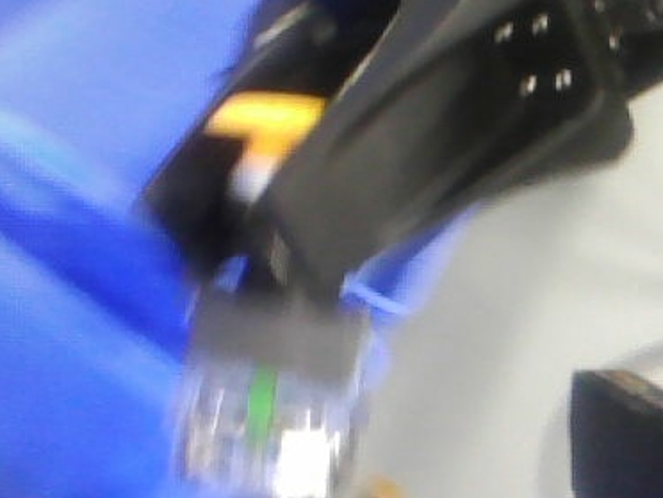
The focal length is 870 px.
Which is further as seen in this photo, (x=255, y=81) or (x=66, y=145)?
(x=66, y=145)

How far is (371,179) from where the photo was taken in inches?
6.23

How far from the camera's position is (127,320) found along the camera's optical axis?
39.1 cm

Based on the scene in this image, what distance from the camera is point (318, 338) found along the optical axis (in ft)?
0.615

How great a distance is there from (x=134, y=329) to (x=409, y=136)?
0.262 m

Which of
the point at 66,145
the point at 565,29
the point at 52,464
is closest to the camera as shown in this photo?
the point at 565,29

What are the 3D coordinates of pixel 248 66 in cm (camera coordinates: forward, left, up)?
(19.6, 1.9, 4.1)

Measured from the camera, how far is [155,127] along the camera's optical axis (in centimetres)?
55.4

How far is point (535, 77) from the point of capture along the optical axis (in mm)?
178

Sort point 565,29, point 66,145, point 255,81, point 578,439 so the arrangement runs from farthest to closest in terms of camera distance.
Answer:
point 66,145, point 255,81, point 565,29, point 578,439

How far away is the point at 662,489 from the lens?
86 mm

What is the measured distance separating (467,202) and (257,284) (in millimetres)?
49

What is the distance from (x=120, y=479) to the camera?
347 millimetres

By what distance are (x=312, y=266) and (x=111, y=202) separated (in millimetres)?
192

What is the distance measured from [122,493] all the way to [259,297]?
20.2cm

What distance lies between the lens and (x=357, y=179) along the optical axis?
0.513 ft

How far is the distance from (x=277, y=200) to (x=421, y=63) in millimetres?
35

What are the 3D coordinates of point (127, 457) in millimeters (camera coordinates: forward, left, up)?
(331, 78, -80)

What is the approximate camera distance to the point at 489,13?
0.522ft

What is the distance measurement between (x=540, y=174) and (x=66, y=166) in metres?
0.211

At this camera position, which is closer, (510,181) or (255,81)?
(510,181)

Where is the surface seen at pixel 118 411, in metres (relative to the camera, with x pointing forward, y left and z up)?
(0.309, 0.076, -0.058)
